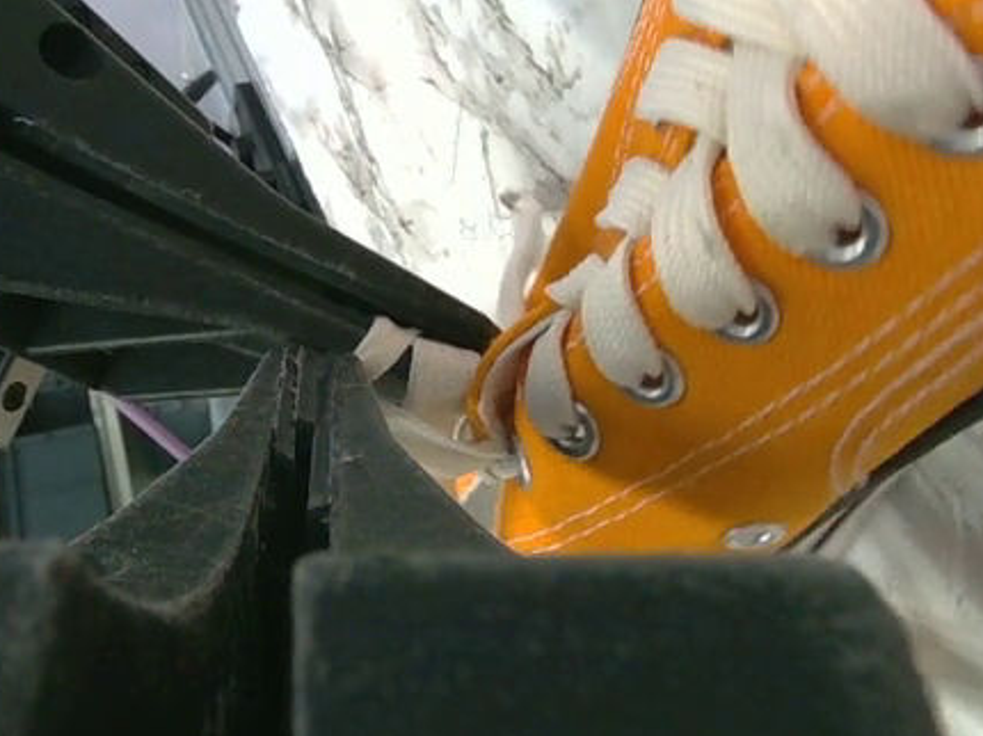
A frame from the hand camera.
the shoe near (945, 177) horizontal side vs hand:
right
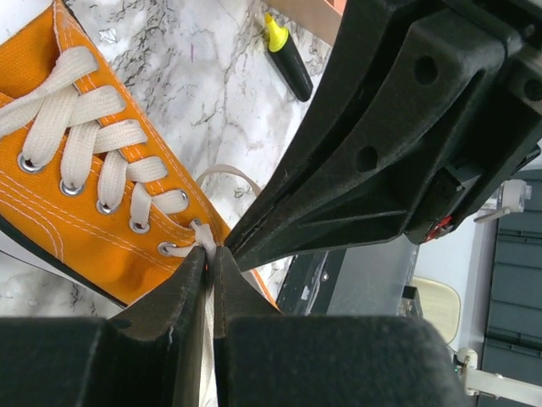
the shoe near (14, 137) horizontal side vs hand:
left
